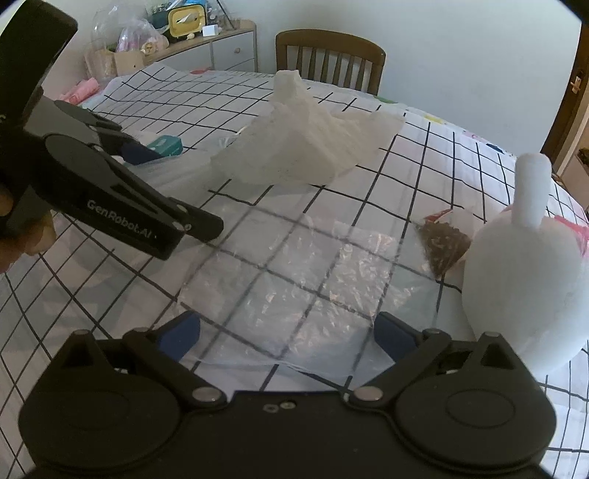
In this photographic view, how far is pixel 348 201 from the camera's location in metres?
0.217

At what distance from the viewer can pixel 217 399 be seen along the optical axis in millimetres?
54

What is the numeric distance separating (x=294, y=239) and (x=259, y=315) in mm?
62

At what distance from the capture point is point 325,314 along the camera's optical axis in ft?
0.515

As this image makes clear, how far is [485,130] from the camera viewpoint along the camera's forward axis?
79.9 cm

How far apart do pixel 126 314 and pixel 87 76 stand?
0.974 meters

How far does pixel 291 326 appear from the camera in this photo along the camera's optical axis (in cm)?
15.2

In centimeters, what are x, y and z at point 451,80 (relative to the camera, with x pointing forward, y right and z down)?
(73.3, 60.1, -63.6)

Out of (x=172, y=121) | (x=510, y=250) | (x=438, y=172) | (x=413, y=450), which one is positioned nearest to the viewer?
(x=413, y=450)

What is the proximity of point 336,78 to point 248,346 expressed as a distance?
1.029 meters

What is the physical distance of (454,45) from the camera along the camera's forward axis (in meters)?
0.625

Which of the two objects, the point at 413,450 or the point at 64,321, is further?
the point at 64,321

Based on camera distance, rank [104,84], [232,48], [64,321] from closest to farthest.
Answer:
[64,321] < [104,84] < [232,48]

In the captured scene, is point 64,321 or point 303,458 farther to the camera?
point 64,321

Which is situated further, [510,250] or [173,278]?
[173,278]

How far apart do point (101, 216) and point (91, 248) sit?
0.406 ft

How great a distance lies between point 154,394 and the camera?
52 millimetres

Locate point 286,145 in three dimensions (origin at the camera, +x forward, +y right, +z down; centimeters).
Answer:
(19.8, -0.2, -8.1)

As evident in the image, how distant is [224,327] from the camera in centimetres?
15.1

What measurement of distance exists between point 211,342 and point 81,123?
170 millimetres

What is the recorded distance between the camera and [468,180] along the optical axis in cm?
24.6

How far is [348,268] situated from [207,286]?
92 mm

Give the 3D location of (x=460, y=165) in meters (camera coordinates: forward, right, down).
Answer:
(0.263, 0.199, -0.101)
